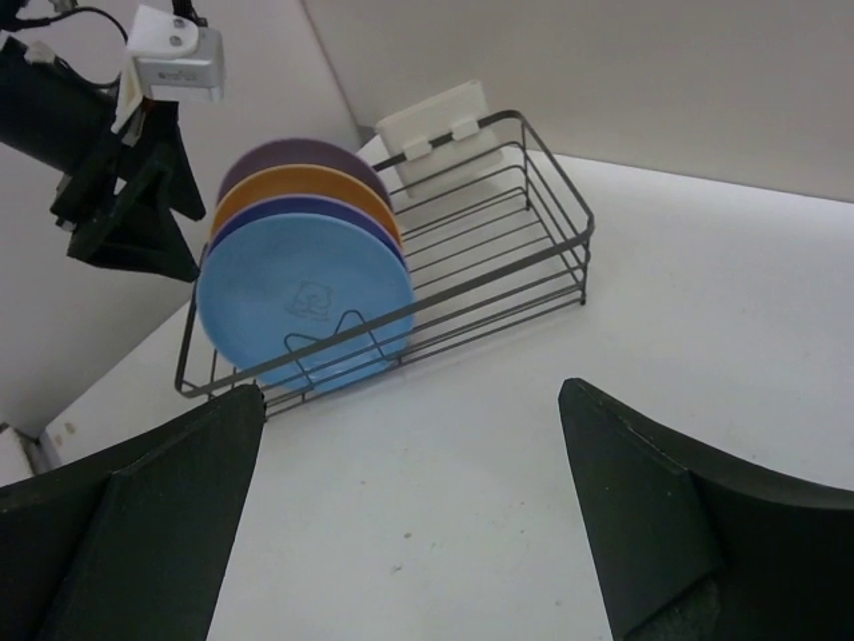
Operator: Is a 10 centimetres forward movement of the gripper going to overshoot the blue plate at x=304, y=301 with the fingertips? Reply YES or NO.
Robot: NO
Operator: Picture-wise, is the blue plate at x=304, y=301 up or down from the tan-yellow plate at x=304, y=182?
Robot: down
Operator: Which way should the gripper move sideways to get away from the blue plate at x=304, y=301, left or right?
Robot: right
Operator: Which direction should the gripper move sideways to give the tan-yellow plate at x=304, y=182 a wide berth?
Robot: right
